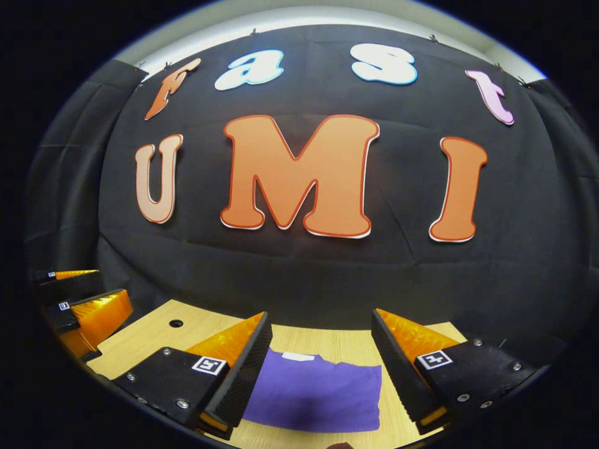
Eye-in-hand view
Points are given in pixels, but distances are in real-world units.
**Question:** Kindly provide the distance between point x=262, y=310 and point x=322, y=130.
**Answer:** 59.6 centimetres

**Question:** Next: the table at x=319, y=339 or point x=312, y=154, which is closer to the camera?
**Answer:** point x=312, y=154

**Question:** How far away from the viewer does point x=262, y=310 sit?
**Answer:** 58.3 centimetres

**Question:** Camera-to-point x=254, y=265 range?
**Answer:** 52.1 centimetres

